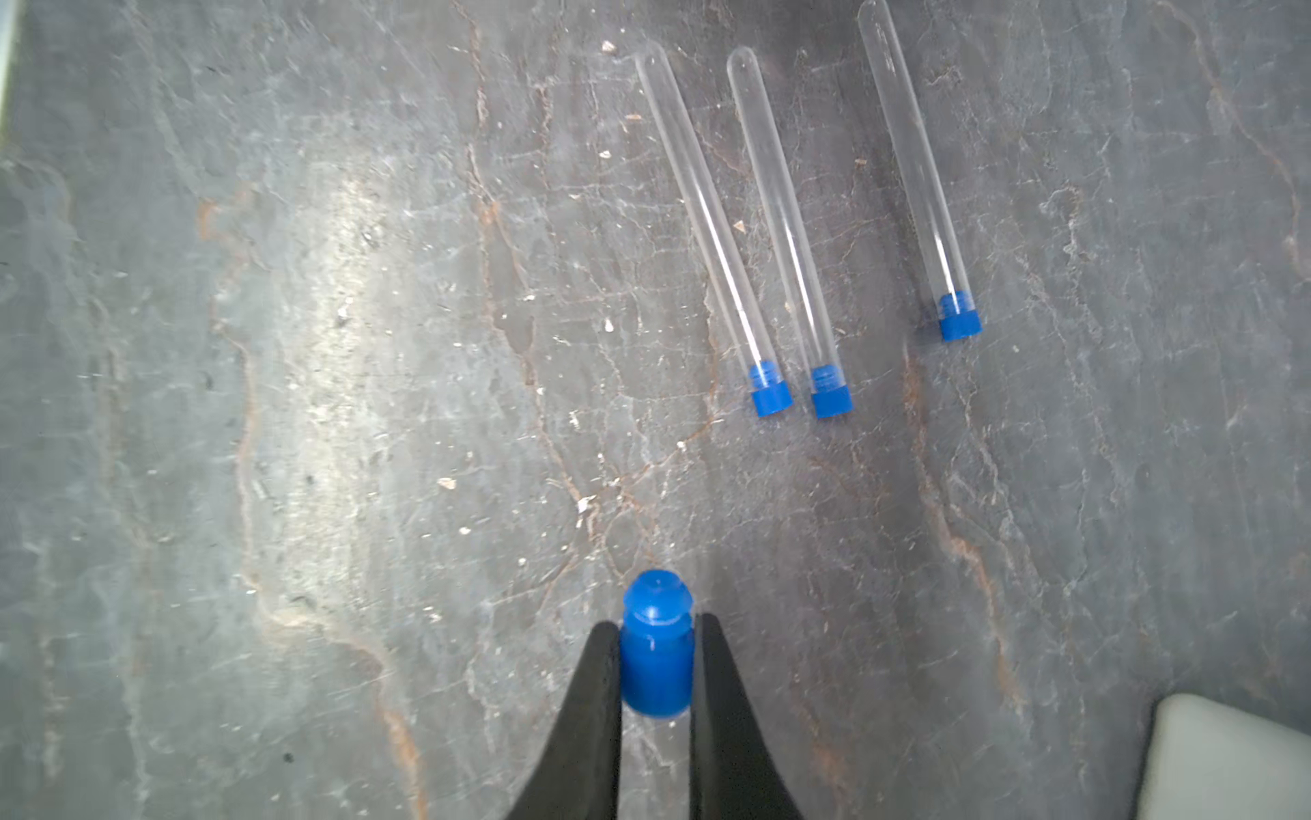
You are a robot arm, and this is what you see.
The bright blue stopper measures 1.4 cm across.
